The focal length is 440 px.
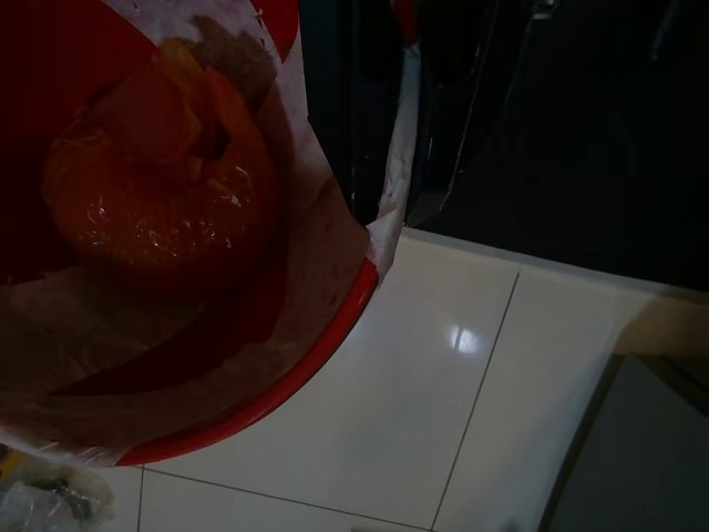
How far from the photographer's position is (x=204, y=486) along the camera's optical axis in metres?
0.89

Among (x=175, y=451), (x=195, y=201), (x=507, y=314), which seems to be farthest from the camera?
(x=507, y=314)

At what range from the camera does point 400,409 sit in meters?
0.82

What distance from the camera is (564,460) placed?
84.0 cm

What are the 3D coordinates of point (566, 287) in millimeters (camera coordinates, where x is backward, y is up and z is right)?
(-734, -24, 354)

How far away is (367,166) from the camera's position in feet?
0.24

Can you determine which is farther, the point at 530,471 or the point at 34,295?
the point at 530,471

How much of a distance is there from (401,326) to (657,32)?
56.2 cm

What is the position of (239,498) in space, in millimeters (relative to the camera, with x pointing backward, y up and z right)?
(-890, -459, -235)

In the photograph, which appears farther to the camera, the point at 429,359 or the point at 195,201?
the point at 429,359

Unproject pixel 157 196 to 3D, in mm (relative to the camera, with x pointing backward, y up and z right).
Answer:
(-191, 33, -86)

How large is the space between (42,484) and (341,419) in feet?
2.01

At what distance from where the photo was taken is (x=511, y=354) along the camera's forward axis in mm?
778

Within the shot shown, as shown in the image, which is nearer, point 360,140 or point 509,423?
point 360,140

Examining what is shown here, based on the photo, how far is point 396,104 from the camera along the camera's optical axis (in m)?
0.07

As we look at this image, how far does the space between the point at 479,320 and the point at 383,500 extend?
42.2 centimetres

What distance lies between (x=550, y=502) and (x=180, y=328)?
0.91 meters

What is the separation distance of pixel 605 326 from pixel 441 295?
0.29 meters

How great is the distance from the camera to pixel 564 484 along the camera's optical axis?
0.85 metres

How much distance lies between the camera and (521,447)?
0.83 metres

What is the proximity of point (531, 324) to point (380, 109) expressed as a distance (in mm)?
761

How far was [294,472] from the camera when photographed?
86.8 centimetres

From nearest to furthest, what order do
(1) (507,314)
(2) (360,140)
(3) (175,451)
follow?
(2) (360,140) < (3) (175,451) < (1) (507,314)
